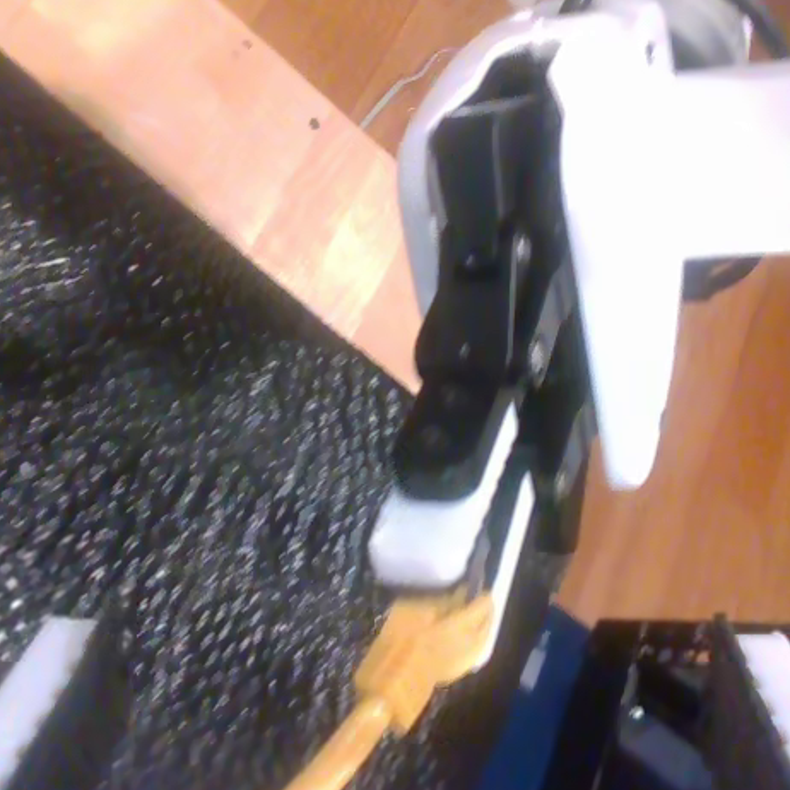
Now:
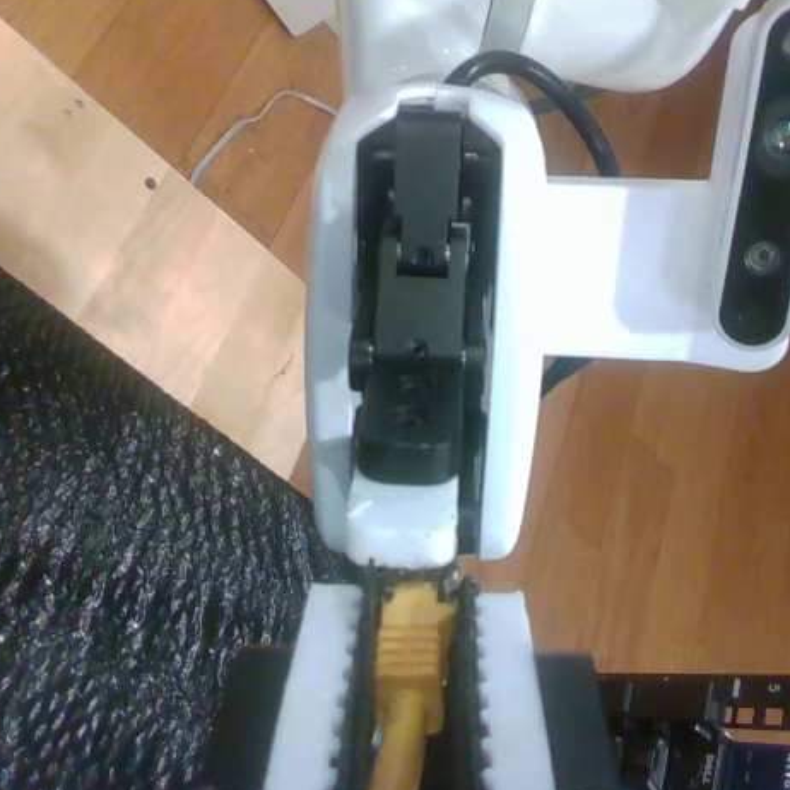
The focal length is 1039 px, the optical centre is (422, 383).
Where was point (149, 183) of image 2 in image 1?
[313, 124]
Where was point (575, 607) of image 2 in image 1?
[735, 576]
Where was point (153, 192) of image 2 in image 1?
[316, 132]
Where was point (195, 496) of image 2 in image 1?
[353, 424]
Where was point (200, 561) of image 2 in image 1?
[358, 487]
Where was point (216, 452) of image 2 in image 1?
[373, 382]
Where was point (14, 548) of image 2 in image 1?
[187, 463]
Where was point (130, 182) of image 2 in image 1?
[296, 122]
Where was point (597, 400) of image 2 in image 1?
[764, 364]
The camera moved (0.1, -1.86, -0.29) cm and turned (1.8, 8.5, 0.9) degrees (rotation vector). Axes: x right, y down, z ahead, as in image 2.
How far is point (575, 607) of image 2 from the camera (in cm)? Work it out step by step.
Match in image 1: (735, 576)
Lens distortion: small
Corrected for the turn = (735, 576) rotated by (-1.8, -8.5, -0.9) degrees = (577, 599)
Shift in y = 599 - 607 = -8 px, too small to triangulate
Depth: about 220.2 cm
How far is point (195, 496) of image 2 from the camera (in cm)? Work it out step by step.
Match in image 1: (353, 424)
Lens distortion: small
Corrected for the turn = (353, 424) rotated by (-1.8, -8.5, -0.9) degrees = (196, 460)
Shift in y = 460 - 496 = -36 px
Pixels from centre = 460 - 383 = 77 px
Depth = (focal length * move down - pixels from centre * move ahead) / shift = (1039 * (-1.86) - 77 * (-0.29)) / (-36) = (-1932.54 - (-22.33)) / (-36) = -1910.21 / (-36) = 53.1 cm
